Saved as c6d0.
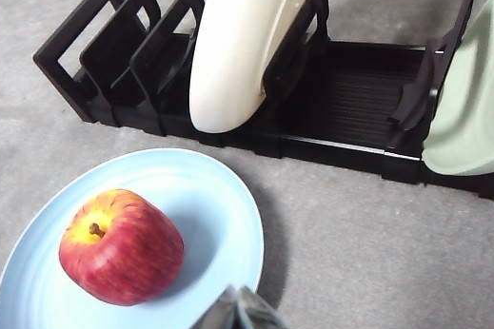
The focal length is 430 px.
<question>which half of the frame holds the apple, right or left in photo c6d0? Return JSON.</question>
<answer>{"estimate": "left"}</answer>
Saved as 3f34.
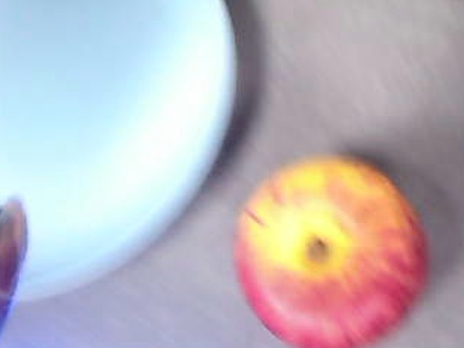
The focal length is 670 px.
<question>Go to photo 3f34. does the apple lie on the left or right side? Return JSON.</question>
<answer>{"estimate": "right"}</answer>
